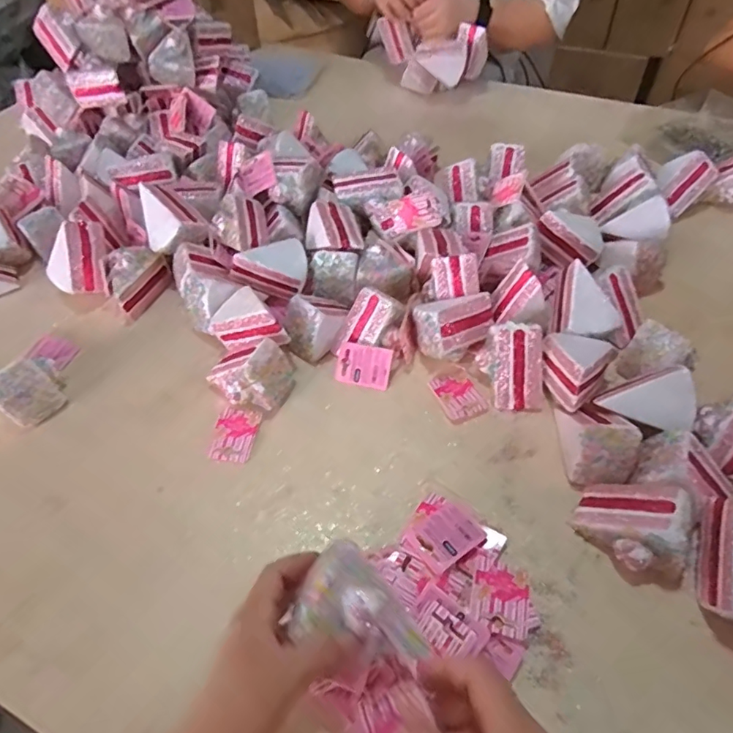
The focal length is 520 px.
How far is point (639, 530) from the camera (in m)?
0.422
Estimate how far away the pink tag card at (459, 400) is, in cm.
58.3
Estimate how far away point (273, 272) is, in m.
0.643
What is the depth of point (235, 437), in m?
0.556
